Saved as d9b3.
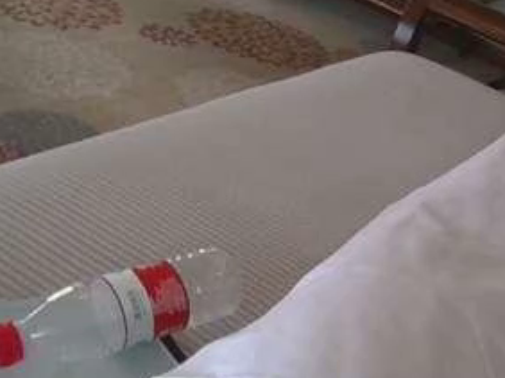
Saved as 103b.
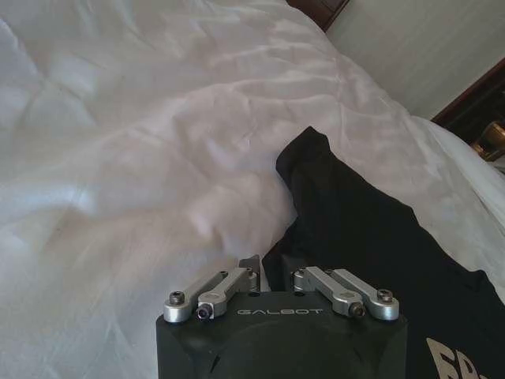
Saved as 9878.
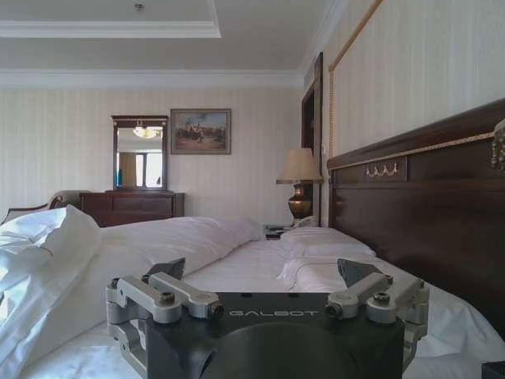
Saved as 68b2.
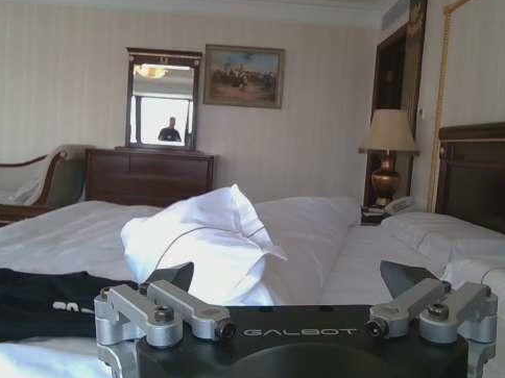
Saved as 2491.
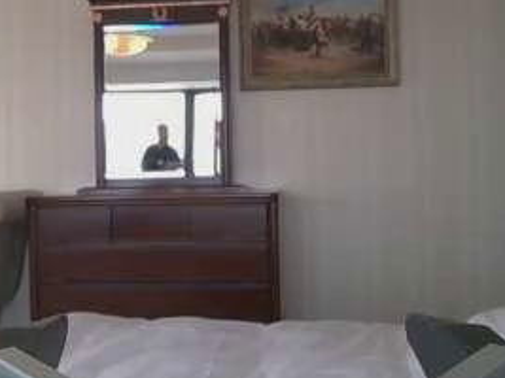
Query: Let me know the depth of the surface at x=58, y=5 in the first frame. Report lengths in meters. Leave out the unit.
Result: 2.58
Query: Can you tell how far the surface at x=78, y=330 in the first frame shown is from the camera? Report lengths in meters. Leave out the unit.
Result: 0.56
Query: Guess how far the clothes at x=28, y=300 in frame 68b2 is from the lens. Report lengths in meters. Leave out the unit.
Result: 0.91
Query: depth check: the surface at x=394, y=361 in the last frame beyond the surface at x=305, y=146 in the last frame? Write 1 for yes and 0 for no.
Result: 0
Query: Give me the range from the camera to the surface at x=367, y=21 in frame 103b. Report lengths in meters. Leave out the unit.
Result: 3.00
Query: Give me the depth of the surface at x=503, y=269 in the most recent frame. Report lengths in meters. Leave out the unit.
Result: 3.79
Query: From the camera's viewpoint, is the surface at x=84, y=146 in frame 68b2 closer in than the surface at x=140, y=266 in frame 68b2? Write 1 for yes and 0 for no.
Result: 0
